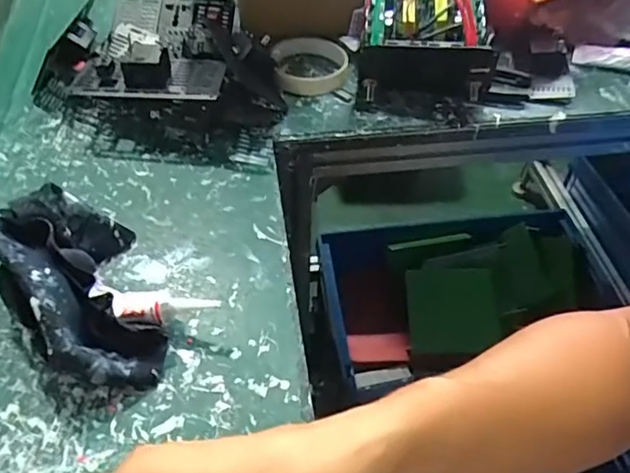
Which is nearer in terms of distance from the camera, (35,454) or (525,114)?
(35,454)

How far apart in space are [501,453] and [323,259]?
78.5 cm

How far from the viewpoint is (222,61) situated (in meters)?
0.520

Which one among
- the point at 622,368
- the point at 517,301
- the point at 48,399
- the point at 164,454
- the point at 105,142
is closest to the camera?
the point at 164,454

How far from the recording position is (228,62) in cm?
52.2

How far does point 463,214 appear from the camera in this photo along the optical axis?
148.7cm

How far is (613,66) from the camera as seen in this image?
0.611m

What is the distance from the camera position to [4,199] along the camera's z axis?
454 millimetres

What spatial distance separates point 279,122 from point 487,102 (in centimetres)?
21.6

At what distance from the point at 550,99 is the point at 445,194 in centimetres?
87.9

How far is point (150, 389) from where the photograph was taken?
0.355 meters

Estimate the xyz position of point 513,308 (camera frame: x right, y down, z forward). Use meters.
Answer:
(0.379, 0.138, 1.038)

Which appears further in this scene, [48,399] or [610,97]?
[610,97]

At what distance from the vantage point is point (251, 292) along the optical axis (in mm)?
410

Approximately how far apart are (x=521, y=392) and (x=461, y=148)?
328mm

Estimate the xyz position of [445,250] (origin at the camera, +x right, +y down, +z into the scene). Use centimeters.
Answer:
(25.6, 2.6, 106.2)

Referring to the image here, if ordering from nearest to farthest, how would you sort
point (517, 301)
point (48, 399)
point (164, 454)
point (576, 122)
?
point (164, 454)
point (48, 399)
point (576, 122)
point (517, 301)

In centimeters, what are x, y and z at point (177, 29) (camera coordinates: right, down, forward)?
(-14.8, -22.4, 59.1)

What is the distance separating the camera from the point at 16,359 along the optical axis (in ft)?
1.200

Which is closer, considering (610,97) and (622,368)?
(622,368)

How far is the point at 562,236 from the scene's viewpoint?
3.631ft

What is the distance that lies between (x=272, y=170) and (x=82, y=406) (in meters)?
0.249

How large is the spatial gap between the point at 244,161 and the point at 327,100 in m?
0.118
